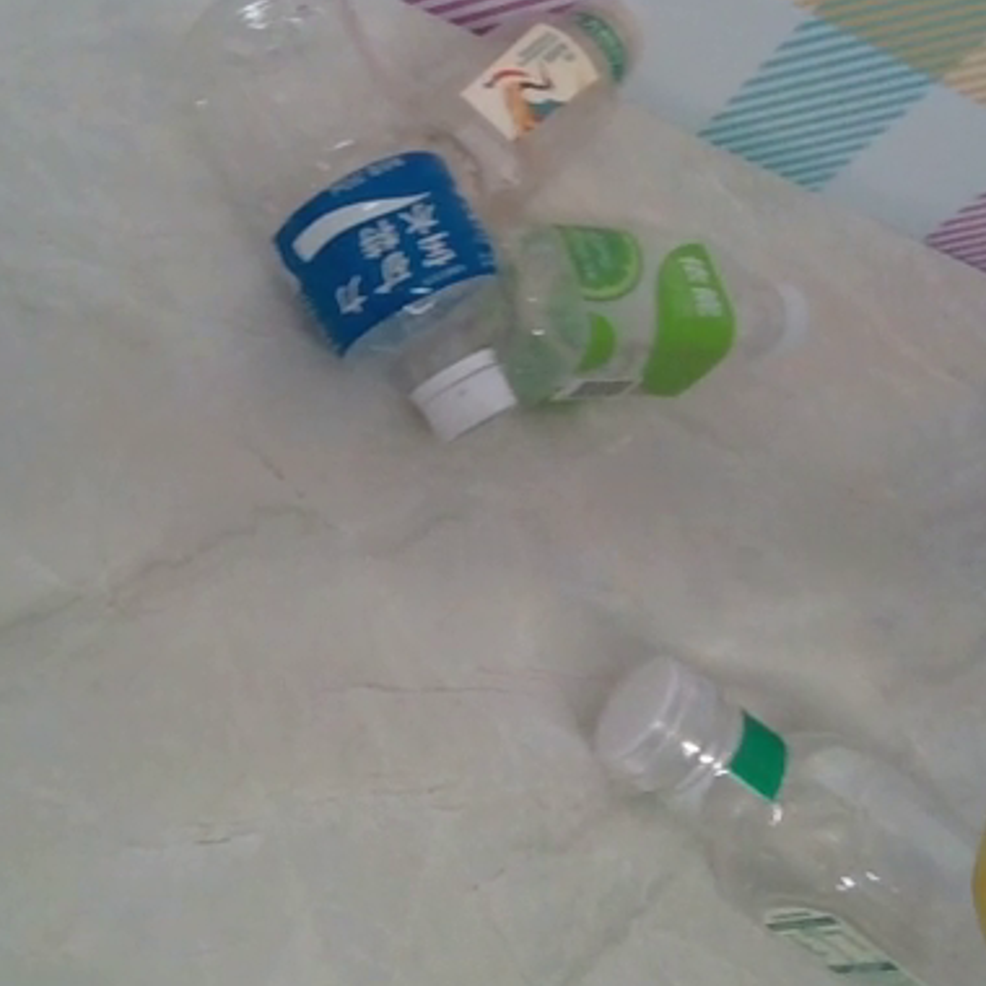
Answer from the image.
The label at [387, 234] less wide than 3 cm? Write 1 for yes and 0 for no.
0

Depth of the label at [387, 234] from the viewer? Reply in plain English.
About 32.0 cm from the camera.

